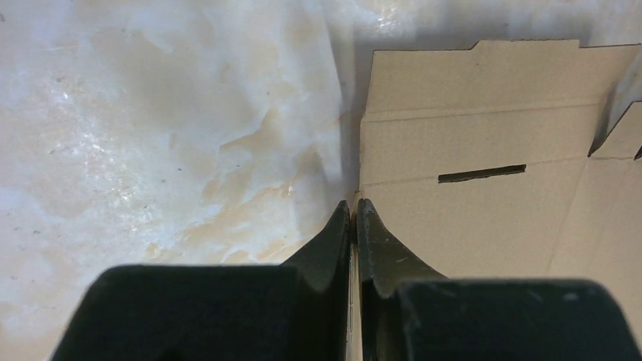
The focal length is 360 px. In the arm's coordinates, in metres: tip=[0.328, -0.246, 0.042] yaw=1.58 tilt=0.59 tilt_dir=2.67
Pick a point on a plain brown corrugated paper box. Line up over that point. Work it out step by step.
Plain brown corrugated paper box: at (489, 107)
Going straight down, the gripper lands at: (339, 182)
Gap right in the image ≈ 0.073 m
Gap up in the image ≈ 0.034 m
Image right, in the arm's axes = (cos(yaw), sin(yaw)) = (cos(1.58), sin(1.58)) = (-0.009, 1.000)
Image up, in the arm's axes = (-sin(yaw), cos(yaw)) = (-1.000, -0.009)
Move = gap right · image right + gap up · image up = 0.073 · (-0.009, 1.000) + 0.034 · (-1.000, -0.009) = (-0.035, 0.073) m
Goal = tip + move = (0.328, -0.246) + (-0.035, 0.073) = (0.293, -0.173) m
Distance to move = √((-0.035)² + 0.073²) = 0.081 m
Lined up before the move (within 0.02 m)? 0.081 ≥ 0.02, so no
